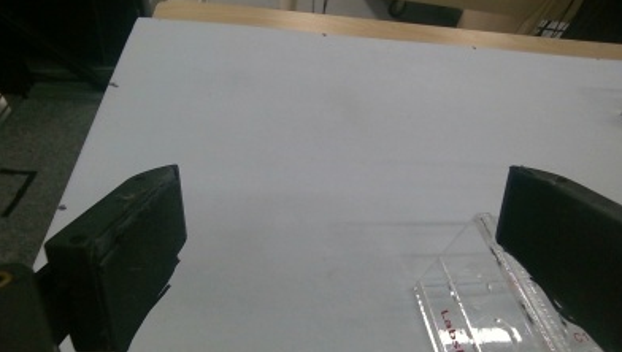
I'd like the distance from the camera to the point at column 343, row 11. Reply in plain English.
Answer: The range from the camera to the point at column 343, row 11 is 2174 mm.
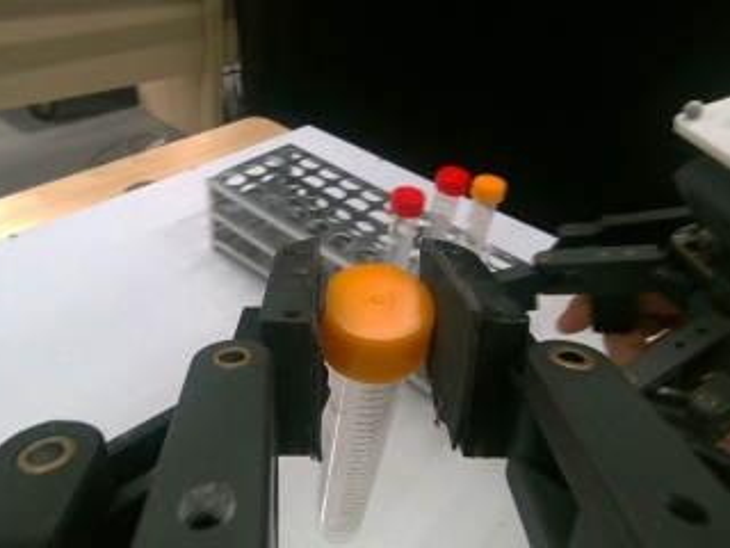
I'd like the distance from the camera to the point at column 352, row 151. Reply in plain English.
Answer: The range from the camera to the point at column 352, row 151 is 645 mm.
